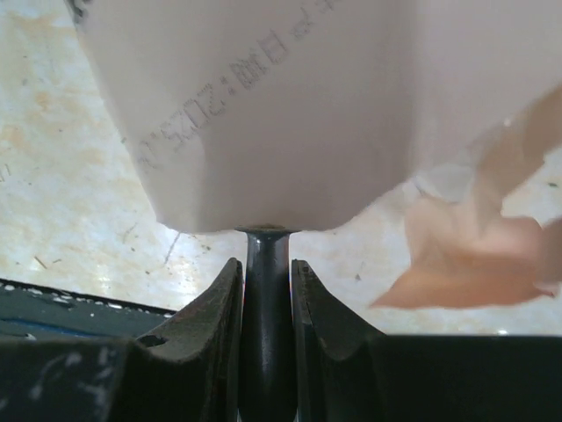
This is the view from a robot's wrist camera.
Prompt: Are the camera and the slim dark handle seen at <268, 334> more than 6 inches apart?
Response: No.

Prompt: depth from camera for the spot at <77, 70>
Answer in a sentence.
Response: I'd say 9.6 inches.

Prompt: Please tell me whether the spot at <165, 29> or the spot at <238, 312> is farther from the camera. Answer in a sentence.
Response: The more distant is the spot at <238, 312>.

Prompt: Is the spot at <352, 82> nearer the camera than the spot at <239, 396> is?
Response: Yes.

Prompt: What's the distance from my viewpoint to the spot at <236, 323>? Tell me briefly.
Response: Estimated at 4.5 inches.

Prompt: What's the range from the camera to the spot at <196, 255>? Answer in a sentence.
Response: The depth is 12.8 inches.

